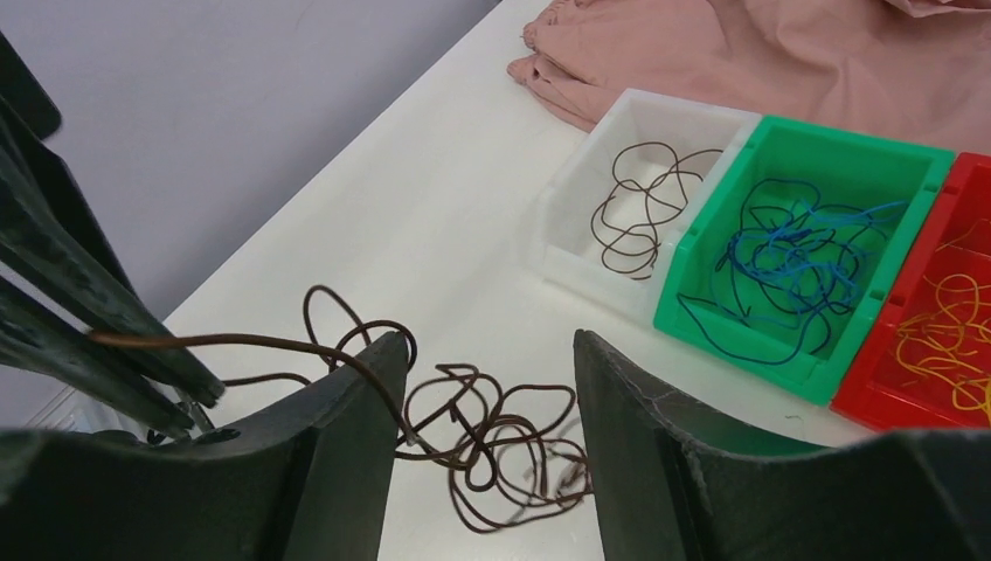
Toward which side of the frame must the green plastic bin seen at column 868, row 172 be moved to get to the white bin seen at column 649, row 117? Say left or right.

Left.

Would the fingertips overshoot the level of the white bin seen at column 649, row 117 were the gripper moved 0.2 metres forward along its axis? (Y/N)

N.

